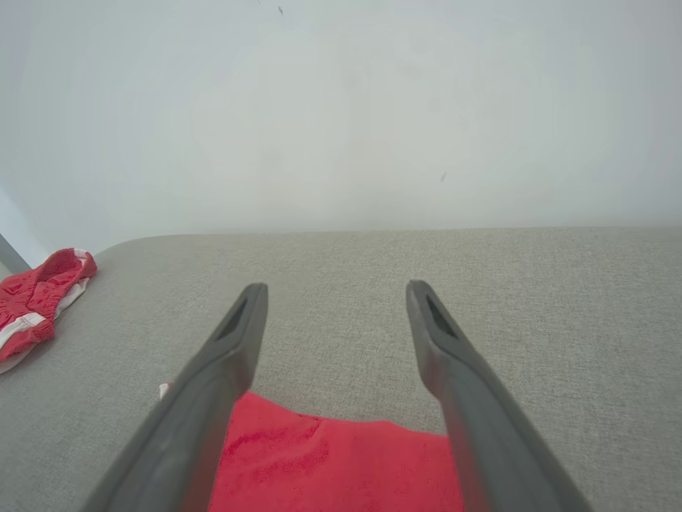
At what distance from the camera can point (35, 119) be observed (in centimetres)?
72.7

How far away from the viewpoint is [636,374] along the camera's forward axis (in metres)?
0.19

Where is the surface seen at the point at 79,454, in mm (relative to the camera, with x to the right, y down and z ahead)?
(-193, 145, 242)

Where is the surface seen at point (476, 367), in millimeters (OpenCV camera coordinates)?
(31, 26, 77)

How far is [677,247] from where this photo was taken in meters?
0.28

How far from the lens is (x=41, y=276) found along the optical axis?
1.506 feet

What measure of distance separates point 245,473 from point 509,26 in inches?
18.89

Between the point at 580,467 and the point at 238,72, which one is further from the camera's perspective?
the point at 238,72

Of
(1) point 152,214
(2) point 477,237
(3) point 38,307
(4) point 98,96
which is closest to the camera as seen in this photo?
(2) point 477,237

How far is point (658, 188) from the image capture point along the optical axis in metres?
0.41

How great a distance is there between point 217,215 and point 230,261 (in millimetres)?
305

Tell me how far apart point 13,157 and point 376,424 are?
3.509ft

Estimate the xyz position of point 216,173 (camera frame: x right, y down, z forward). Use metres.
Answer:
(-0.223, -0.148, 0.636)

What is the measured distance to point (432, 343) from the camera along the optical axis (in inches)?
3.39

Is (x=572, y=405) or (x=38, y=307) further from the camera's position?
(x=38, y=307)

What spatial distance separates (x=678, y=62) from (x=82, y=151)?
0.96 metres

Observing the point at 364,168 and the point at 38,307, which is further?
the point at 364,168

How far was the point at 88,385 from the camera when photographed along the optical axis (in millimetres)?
296

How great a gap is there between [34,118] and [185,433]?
0.95m

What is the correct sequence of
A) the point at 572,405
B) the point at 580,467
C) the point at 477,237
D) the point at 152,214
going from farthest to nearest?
the point at 152,214 → the point at 477,237 → the point at 572,405 → the point at 580,467

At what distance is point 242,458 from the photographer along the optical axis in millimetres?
187

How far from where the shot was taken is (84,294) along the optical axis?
17.69 inches

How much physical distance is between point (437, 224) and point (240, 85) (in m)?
0.36
